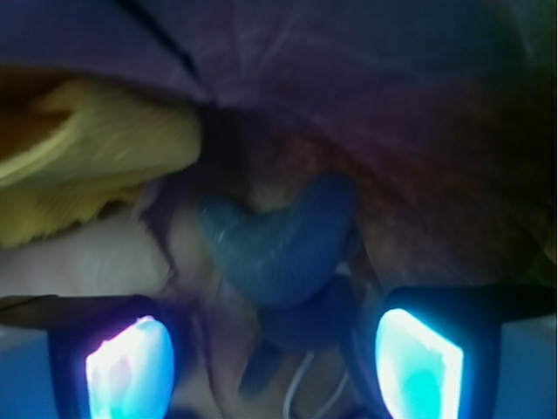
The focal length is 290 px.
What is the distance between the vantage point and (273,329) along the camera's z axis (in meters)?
0.109

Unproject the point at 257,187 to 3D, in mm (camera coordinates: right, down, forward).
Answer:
(-3, -12, 126)

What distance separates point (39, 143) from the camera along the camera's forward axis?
64 millimetres

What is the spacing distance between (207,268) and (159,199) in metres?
0.035

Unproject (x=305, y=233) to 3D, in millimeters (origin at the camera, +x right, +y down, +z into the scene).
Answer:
(13, 7, 95)

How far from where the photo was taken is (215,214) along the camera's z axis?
115 mm

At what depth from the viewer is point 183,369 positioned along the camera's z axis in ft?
0.377

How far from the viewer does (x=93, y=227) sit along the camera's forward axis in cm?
11.9

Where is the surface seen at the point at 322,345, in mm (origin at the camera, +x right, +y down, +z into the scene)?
(22, 49, 107)

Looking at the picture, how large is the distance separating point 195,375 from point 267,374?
29mm

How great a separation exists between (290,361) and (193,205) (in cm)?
7.6

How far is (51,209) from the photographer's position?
106 mm

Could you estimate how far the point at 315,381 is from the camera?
0.117m

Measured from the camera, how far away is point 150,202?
119mm

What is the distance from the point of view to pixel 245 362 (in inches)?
4.59

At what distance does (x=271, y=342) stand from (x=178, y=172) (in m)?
0.079

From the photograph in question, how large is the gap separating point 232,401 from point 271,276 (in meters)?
0.061

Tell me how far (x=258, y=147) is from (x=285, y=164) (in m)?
0.014
